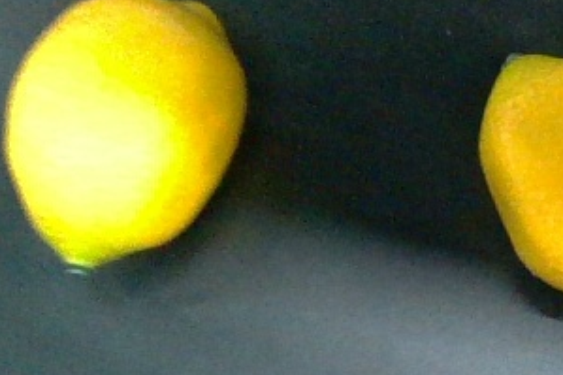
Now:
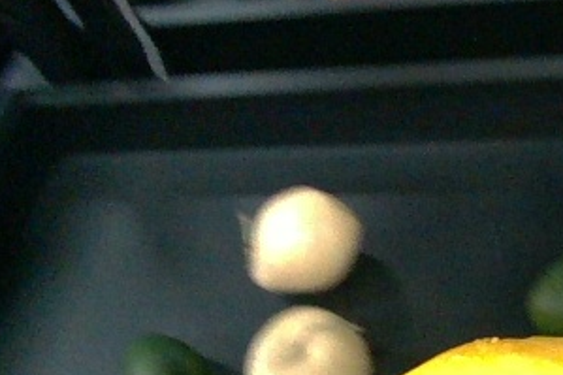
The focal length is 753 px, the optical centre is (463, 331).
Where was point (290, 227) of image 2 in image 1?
out of view
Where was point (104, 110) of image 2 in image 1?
out of view
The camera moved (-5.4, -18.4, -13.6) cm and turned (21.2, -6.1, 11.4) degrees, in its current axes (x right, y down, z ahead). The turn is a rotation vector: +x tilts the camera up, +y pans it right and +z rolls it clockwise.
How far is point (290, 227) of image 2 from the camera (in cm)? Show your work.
In image 1: out of view, so can't triangulate
Depth ≈ 56.0 cm
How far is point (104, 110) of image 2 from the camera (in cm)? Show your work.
In image 1: out of view, so can't triangulate
Depth ≈ 70.1 cm
